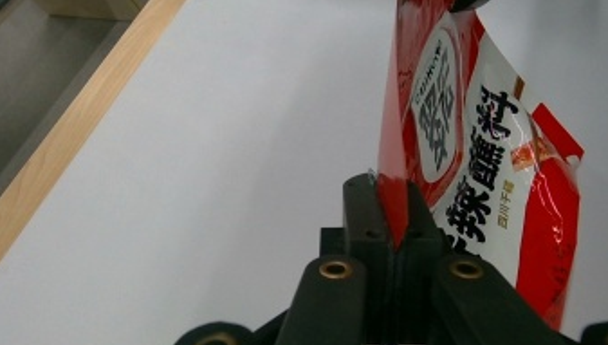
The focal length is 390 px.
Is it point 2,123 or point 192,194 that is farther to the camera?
point 2,123

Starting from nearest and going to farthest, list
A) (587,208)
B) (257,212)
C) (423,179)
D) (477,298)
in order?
(477,298) → (423,179) → (587,208) → (257,212)

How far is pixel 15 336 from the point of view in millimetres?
307

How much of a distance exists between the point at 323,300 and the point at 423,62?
82mm

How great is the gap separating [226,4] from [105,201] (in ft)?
0.795

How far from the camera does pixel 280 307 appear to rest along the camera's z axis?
255 millimetres

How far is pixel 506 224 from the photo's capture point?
17.7 centimetres

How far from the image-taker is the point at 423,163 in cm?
13.2

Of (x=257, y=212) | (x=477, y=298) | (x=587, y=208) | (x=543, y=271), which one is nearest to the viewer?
(x=477, y=298)

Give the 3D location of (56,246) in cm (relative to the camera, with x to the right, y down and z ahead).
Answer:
(-20.5, 6.2, 34.0)

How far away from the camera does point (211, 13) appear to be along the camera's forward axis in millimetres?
438

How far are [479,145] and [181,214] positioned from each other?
232 mm

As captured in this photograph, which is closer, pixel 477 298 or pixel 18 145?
pixel 477 298

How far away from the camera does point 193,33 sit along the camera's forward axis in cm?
43.0

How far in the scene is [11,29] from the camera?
1.853 meters

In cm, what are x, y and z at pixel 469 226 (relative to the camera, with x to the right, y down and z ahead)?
(7.4, 2.4, 16.7)

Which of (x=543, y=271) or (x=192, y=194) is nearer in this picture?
(x=543, y=271)

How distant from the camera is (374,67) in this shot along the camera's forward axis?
33.2 cm

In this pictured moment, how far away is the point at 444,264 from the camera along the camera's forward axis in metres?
0.073

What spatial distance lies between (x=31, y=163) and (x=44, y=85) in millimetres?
1369

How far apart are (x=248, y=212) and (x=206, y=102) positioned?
12.8 centimetres

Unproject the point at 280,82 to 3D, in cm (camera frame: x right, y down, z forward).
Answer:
(-2.0, -8.1, 35.6)
